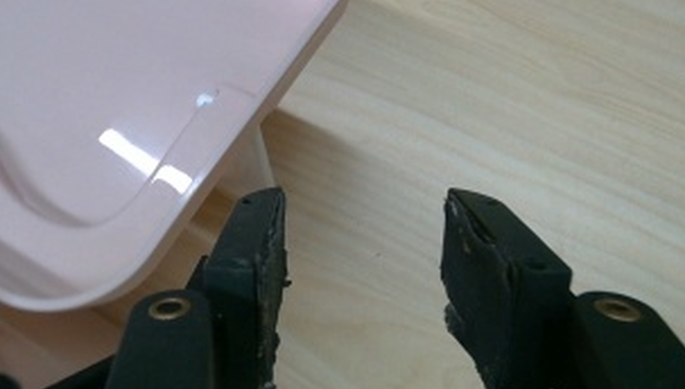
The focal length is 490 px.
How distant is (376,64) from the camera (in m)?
0.266

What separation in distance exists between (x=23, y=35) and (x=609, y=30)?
0.913 feet

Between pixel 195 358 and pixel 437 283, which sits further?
pixel 437 283

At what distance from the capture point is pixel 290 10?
0.178 m

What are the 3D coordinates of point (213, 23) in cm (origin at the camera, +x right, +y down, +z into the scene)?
(-4.7, -6.2, 17.6)

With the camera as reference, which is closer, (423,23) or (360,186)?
(360,186)

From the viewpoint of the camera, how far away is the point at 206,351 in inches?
2.39

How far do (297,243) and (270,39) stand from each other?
0.332 ft

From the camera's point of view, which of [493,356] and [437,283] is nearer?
[493,356]

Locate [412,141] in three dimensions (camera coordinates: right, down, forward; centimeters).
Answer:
(3.5, -2.7, 25.2)

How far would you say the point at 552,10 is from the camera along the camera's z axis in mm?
274

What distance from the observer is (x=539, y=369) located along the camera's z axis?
0.076 meters

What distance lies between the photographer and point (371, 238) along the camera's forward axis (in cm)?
23.7

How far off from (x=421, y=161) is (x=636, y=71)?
0.124 meters

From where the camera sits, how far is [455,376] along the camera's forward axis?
21.8 centimetres

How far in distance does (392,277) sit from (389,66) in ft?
0.370

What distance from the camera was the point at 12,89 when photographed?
0.166m

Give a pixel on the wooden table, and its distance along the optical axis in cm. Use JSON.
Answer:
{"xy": [579, 96], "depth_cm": 25.7}
